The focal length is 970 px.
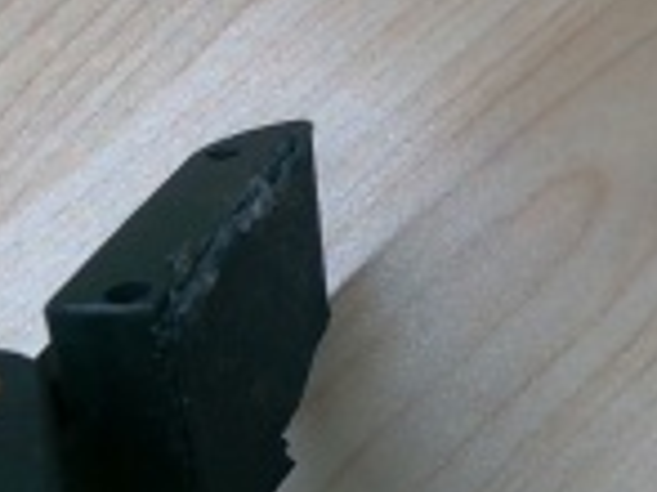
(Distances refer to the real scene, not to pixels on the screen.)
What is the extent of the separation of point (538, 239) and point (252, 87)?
4.0 cm

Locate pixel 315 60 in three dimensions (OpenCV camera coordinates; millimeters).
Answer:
(-1, -23, 121)

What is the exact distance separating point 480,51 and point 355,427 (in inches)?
1.87

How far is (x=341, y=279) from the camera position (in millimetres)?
108

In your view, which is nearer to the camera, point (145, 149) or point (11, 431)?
point (11, 431)

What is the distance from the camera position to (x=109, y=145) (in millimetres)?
121

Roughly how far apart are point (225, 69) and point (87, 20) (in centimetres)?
2.0

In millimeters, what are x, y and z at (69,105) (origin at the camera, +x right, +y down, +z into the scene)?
(-30, -17, 125)

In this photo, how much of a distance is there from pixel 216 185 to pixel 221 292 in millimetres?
12

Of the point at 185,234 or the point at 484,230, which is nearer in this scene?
the point at 185,234

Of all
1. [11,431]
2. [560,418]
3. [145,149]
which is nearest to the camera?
[11,431]

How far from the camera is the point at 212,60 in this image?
12.4 centimetres

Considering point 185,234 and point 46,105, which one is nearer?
point 185,234

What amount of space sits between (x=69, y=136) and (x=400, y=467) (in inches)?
2.21

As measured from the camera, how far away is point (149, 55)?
0.412 ft

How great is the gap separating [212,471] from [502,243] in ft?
0.153

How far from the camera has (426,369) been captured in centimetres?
10.2

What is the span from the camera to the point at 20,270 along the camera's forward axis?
0.117 m

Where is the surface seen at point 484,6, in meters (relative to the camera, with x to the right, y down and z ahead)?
(0.020, -0.030, 0.120)

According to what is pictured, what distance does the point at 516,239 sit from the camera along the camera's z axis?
10.6 centimetres

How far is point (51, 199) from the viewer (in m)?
0.120

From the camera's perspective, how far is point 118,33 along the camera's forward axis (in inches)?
5.04

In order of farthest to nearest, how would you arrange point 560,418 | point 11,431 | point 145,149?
point 145,149
point 560,418
point 11,431
